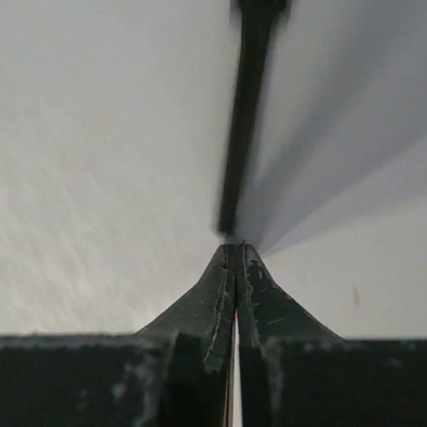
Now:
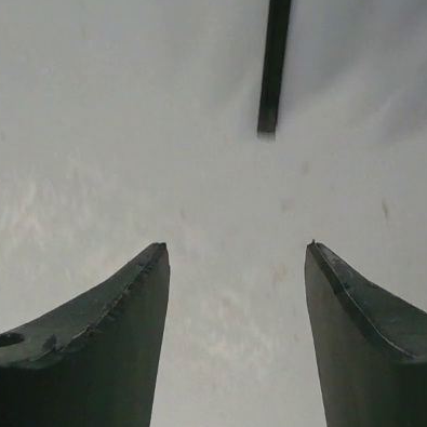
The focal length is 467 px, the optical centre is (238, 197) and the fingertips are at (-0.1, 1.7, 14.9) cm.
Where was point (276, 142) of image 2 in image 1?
[235, 236]
